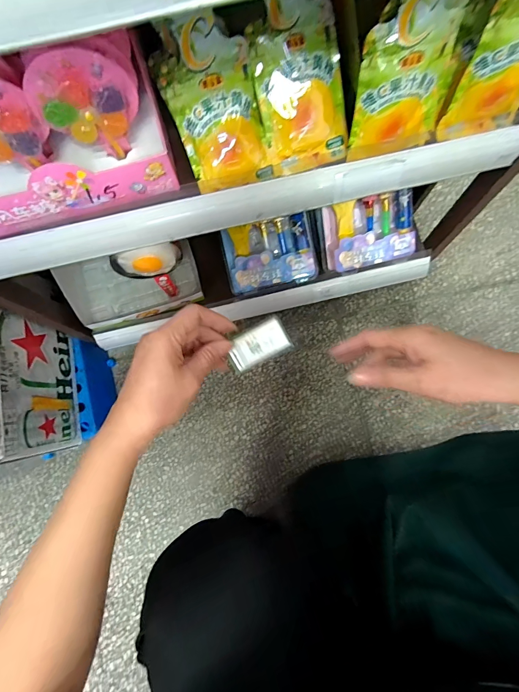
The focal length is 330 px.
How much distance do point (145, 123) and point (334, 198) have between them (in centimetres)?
19.1

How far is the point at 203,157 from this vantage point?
1.022ft

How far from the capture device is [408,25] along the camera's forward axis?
241mm

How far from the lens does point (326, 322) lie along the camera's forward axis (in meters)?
0.67

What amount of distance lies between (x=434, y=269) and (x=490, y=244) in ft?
0.42

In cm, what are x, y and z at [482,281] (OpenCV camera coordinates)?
(45.2, -13.0, 67.8)

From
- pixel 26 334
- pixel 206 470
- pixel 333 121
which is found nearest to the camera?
pixel 333 121

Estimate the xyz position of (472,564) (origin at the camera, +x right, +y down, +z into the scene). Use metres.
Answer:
(0.221, 0.227, 0.346)

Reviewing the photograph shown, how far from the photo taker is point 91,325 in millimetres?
534

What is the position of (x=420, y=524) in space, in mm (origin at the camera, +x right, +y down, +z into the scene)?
(187, 207, 389)

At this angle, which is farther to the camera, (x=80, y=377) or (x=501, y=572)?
(x=80, y=377)

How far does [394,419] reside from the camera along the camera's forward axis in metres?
0.64

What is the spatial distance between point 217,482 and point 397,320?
47.3 cm

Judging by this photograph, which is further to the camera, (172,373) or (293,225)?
(293,225)

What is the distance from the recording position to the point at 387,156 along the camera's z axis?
0.33 metres

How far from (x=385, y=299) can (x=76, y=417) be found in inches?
23.86

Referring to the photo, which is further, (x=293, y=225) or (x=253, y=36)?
(x=293, y=225)

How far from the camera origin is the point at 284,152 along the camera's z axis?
0.32 m

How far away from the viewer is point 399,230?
527mm

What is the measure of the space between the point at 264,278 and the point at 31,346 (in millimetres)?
352

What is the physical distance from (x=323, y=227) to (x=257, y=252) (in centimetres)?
11.2

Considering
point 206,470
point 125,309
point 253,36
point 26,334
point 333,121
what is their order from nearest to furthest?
point 253,36, point 333,121, point 26,334, point 125,309, point 206,470

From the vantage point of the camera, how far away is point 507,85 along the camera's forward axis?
0.29 meters
